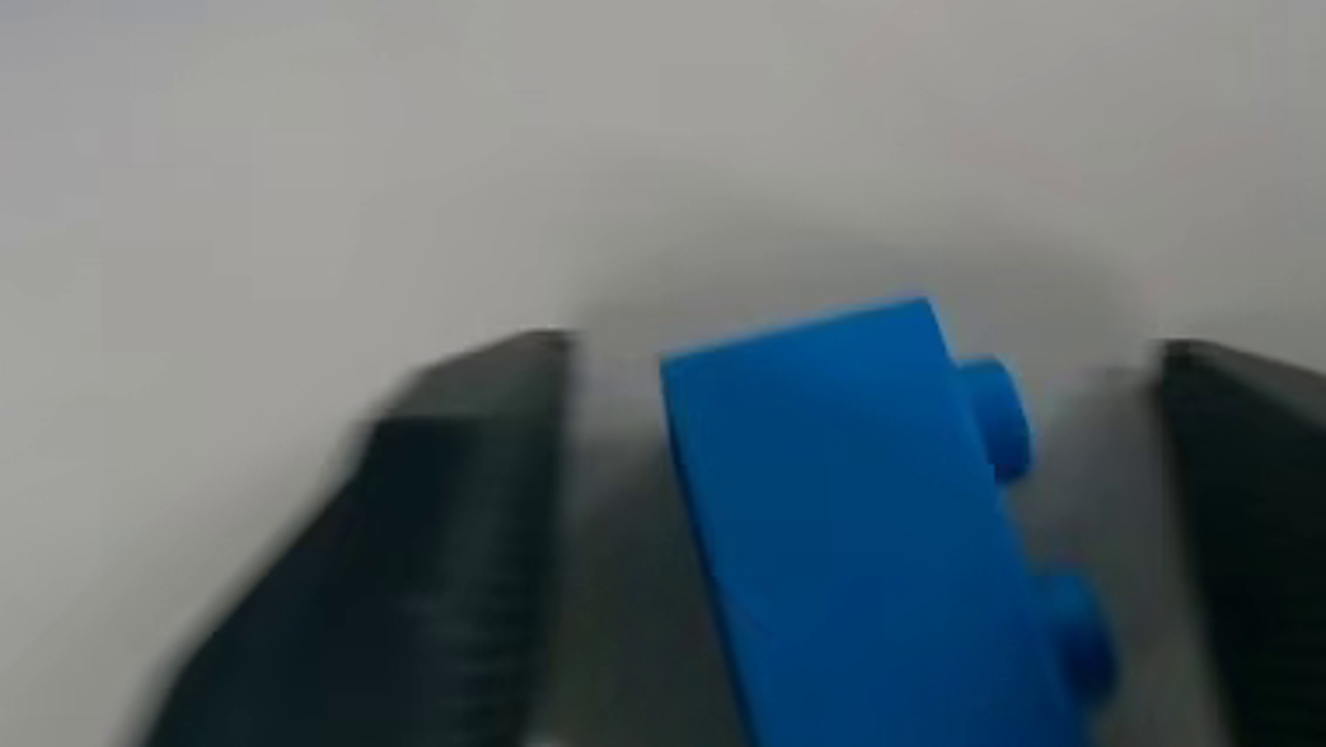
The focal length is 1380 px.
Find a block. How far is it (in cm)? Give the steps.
Pixel: (877, 581)
Endpoints: (717, 613), (1017, 532)
Span in pixels = sqrt((1017 - 717)**2 + (613 - 532)**2) = 311 px
Physical span ~ 2.0 cm
Depth = focal length * physical span / span in pixels = 1380 * 2.0 / 311 = 8.9 cm
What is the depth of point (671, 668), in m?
0.092
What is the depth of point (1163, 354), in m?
0.095
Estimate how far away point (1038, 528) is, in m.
0.096
